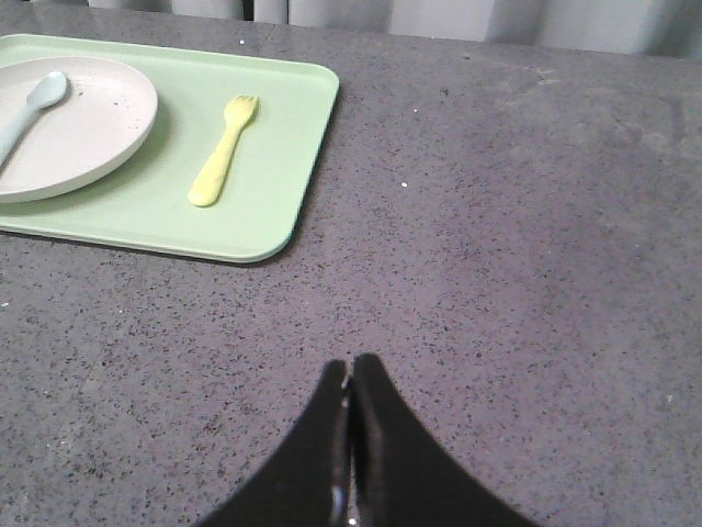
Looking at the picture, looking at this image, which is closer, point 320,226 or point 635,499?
point 635,499

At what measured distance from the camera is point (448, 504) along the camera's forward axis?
6.4cm

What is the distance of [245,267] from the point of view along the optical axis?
0.386 m

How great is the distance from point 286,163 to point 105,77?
0.209 m

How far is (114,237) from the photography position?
38.8cm

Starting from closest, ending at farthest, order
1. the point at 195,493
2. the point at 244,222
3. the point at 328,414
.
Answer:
the point at 328,414, the point at 195,493, the point at 244,222

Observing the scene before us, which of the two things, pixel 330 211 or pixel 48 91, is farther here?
pixel 48 91

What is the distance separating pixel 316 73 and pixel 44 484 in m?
0.423

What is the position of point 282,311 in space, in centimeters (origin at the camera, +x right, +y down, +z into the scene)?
(-4.4, 4.1, 36.2)

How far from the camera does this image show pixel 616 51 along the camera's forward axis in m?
0.623

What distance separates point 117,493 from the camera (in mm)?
283

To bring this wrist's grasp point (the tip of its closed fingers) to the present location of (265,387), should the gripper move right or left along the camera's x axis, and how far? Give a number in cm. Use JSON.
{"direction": "left", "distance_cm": 5.2}

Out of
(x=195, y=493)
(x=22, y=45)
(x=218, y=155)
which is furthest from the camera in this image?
(x=22, y=45)

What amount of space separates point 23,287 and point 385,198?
0.269 metres

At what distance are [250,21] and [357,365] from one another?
2.025ft

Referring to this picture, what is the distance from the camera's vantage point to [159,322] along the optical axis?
1.162 feet

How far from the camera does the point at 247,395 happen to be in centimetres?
32.1

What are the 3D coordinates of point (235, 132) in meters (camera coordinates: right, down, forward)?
(-0.101, -0.106, 0.487)

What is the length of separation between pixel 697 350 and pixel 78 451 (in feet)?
1.237

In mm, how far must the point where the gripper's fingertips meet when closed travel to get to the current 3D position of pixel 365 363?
11

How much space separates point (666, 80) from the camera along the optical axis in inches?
22.55

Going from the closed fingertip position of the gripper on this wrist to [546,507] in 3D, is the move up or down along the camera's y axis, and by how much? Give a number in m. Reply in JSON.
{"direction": "down", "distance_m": 0.102}

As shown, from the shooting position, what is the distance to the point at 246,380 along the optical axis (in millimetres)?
327

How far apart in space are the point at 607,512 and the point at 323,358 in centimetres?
17.4

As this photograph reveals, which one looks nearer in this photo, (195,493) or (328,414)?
(328,414)

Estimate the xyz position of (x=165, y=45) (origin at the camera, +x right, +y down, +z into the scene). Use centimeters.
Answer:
(-20.0, -22.5, 59.7)

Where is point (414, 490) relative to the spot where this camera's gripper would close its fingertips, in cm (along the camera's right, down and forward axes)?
(0.5, -0.2, -4.9)
